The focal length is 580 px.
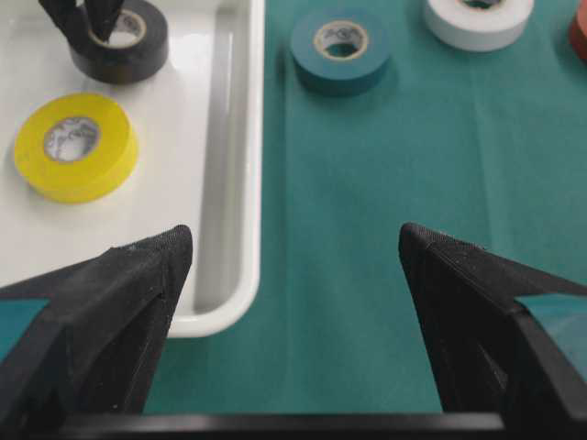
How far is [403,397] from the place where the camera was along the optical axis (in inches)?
12.19

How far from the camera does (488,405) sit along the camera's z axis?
12.1 cm

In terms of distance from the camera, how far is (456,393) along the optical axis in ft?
0.41

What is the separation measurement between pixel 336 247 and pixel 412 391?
0.305ft

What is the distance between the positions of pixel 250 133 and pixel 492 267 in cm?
24.0

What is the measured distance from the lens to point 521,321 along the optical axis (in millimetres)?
94

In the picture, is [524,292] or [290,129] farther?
[290,129]

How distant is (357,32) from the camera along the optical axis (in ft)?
1.36

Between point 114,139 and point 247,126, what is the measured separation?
89 mm

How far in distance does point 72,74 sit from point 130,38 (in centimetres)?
5.1

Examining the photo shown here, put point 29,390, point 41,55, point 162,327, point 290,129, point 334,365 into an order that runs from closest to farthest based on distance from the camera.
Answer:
point 29,390, point 162,327, point 334,365, point 290,129, point 41,55

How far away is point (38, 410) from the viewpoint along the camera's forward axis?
88 mm

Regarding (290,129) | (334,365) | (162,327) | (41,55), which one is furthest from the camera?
(41,55)

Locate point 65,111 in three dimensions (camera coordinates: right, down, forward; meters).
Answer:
(-0.144, -0.068, 0.382)

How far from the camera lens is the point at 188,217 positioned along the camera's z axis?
36.6 cm

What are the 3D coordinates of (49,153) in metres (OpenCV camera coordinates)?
(-0.149, -0.039, 0.370)

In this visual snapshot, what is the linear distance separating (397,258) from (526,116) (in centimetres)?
13.9

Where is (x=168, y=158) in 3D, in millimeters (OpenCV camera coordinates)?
(-78, -38, 388)

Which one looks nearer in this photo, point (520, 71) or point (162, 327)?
point (162, 327)

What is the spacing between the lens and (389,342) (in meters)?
0.32

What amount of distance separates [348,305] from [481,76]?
0.20 metres

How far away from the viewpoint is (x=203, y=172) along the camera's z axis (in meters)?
0.38
